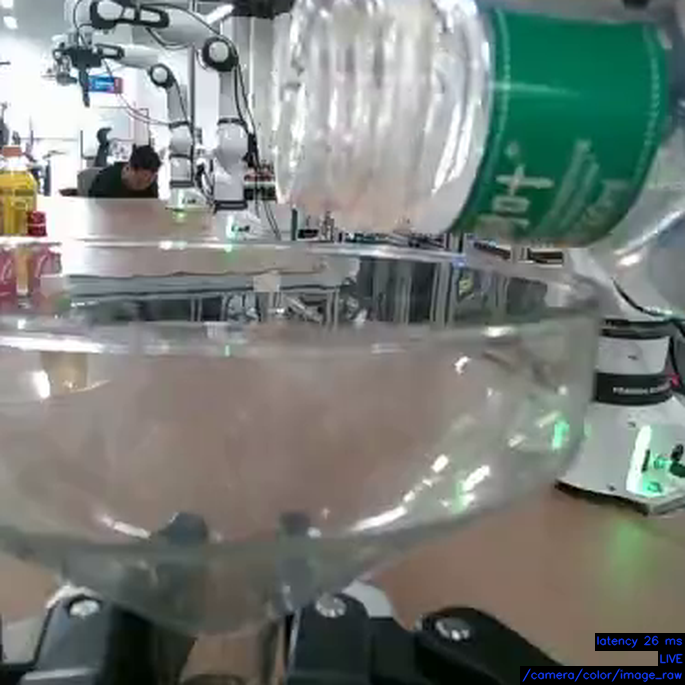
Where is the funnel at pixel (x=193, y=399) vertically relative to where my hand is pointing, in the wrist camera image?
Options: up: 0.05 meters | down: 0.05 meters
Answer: up: 0.05 meters
